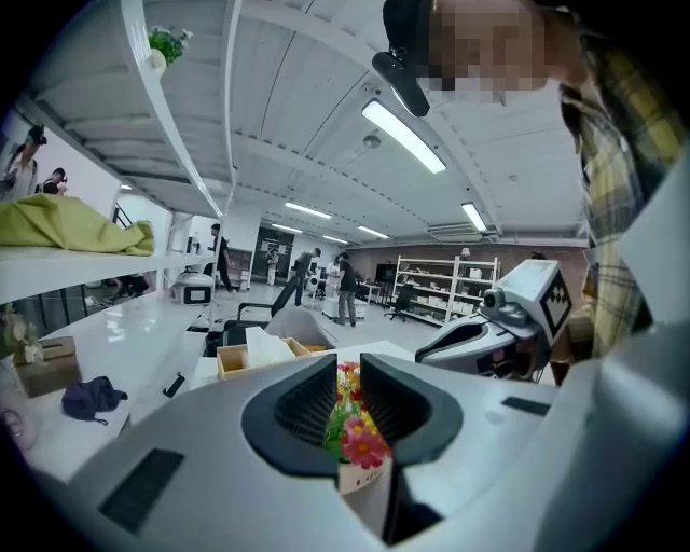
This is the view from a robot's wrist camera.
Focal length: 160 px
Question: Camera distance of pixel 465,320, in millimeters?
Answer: 192 mm

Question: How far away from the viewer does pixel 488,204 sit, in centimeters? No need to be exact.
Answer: 219 cm

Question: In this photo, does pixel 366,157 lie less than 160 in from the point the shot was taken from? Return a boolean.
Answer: true

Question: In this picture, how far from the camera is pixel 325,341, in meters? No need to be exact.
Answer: 1.02 m

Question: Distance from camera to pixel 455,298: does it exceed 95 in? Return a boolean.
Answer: true

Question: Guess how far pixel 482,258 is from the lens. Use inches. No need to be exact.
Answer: 134 in

